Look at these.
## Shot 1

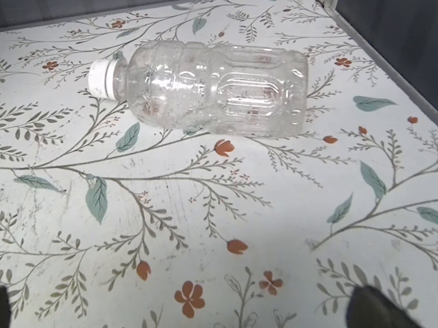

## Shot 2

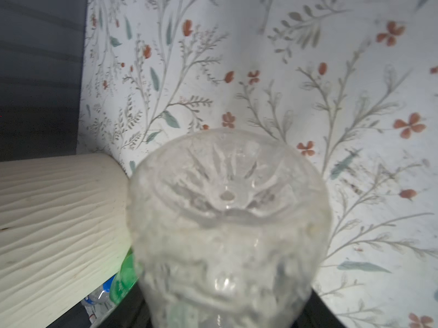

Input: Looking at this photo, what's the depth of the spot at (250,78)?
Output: About 168 millimetres.
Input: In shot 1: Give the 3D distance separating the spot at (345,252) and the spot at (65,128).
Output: About 221 millimetres.
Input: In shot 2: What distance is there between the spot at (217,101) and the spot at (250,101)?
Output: About 39 millimetres.
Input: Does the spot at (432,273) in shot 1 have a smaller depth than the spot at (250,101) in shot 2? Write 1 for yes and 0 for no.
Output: 0
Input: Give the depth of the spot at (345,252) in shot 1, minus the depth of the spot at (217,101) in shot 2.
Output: 34 millimetres.
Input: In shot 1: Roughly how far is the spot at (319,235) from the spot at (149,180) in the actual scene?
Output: About 116 millimetres.
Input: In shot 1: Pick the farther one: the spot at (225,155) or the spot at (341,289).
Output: The spot at (225,155).
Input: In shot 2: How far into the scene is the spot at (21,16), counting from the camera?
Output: About 292 millimetres.
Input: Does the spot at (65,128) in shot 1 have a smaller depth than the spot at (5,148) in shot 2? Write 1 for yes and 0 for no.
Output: 1
